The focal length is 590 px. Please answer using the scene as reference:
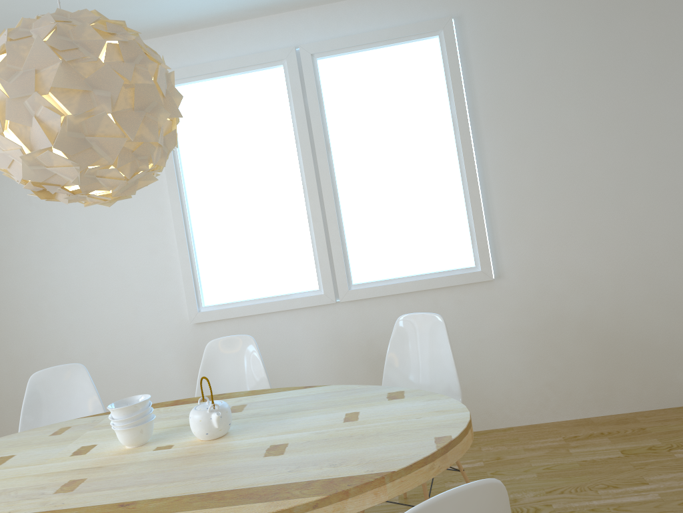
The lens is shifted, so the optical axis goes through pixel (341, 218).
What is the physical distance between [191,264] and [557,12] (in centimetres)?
268

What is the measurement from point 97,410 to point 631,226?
3101 millimetres

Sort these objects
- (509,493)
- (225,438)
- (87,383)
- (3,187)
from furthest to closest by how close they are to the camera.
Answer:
1. (3,187)
2. (87,383)
3. (509,493)
4. (225,438)

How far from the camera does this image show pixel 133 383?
3778 mm

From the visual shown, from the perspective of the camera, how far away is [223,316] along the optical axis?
3.66 metres

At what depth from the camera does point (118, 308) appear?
149 inches

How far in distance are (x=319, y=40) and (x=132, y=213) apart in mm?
1598

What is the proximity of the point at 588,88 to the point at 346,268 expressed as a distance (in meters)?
1.78

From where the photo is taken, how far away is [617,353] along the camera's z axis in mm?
3484

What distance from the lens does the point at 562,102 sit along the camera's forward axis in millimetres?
3478

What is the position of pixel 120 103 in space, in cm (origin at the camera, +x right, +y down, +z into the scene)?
(-66, -34, 176)

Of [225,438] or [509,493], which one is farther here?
[509,493]

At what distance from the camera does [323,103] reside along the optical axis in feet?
11.8

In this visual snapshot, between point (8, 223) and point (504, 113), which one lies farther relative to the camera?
point (8, 223)

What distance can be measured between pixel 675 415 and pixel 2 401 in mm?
4155

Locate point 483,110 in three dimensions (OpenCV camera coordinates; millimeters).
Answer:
(846, -648, 3524)

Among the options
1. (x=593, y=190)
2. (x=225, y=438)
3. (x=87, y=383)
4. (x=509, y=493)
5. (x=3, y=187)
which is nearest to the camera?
(x=225, y=438)

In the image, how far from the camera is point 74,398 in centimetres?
296

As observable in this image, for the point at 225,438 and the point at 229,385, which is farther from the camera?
the point at 229,385

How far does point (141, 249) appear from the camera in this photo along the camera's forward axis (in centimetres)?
375

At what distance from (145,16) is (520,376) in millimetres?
3023

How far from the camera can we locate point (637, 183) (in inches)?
136

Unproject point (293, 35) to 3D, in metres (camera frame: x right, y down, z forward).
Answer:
(-0.30, -1.12, 3.62)
